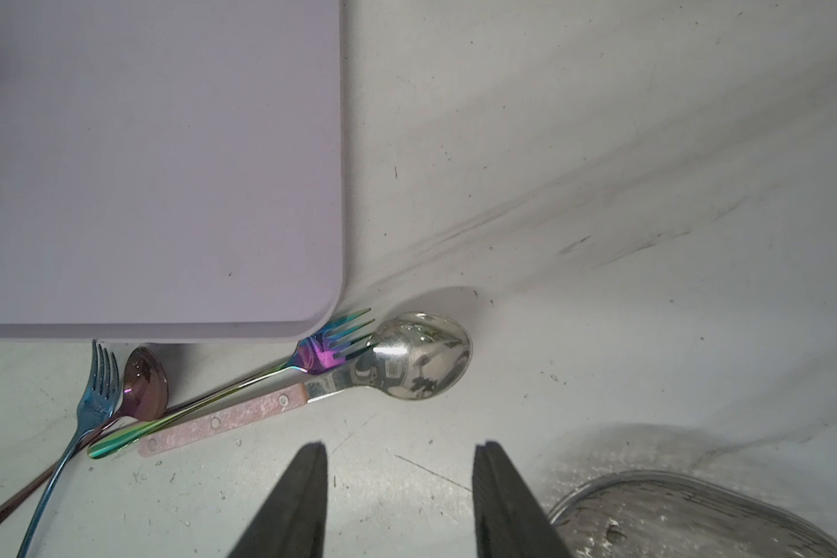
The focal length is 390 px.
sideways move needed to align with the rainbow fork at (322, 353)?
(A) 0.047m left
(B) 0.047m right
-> A
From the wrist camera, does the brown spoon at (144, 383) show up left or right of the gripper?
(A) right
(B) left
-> B
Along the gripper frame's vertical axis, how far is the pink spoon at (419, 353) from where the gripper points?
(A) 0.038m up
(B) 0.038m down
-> B
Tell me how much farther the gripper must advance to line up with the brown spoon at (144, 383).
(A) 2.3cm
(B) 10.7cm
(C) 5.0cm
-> B
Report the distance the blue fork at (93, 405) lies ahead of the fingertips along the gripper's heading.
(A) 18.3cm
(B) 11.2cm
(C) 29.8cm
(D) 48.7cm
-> B
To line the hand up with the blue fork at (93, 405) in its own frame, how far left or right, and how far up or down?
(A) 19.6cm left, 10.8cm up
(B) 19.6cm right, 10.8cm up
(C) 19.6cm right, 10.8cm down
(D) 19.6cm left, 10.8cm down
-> D
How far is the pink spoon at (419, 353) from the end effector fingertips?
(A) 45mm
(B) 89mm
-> B
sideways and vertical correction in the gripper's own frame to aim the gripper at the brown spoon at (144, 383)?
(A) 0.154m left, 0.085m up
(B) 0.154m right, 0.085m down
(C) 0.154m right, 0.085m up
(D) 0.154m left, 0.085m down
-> D
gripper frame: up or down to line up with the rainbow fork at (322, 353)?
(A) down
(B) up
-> A
